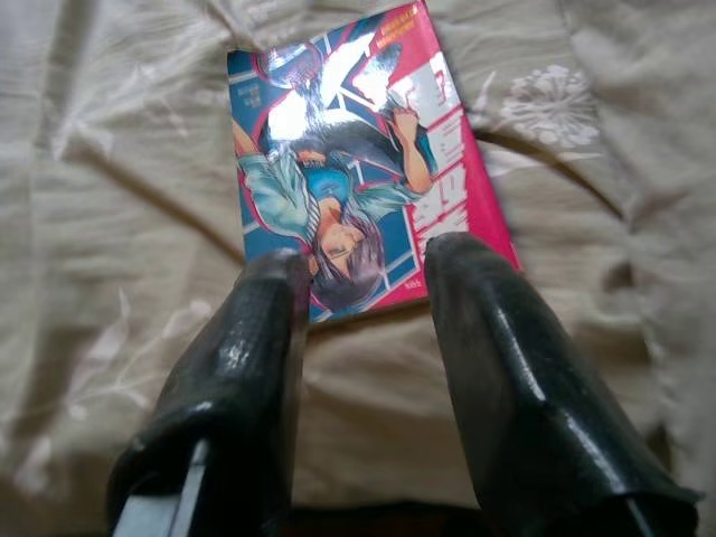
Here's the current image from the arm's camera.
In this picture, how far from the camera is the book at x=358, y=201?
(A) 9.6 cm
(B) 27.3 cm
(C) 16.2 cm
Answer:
(B) 27.3 cm
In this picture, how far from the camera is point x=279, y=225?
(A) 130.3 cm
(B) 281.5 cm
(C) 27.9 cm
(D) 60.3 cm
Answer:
(C) 27.9 cm
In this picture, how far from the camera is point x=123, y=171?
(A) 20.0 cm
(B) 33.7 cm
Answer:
(B) 33.7 cm
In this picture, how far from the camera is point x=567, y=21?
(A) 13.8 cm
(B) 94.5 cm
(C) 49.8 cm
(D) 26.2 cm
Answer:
(D) 26.2 cm
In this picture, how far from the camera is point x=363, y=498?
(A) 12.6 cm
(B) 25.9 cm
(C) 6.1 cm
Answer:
(B) 25.9 cm
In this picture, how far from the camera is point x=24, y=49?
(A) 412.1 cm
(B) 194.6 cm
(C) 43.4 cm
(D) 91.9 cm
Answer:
(C) 43.4 cm
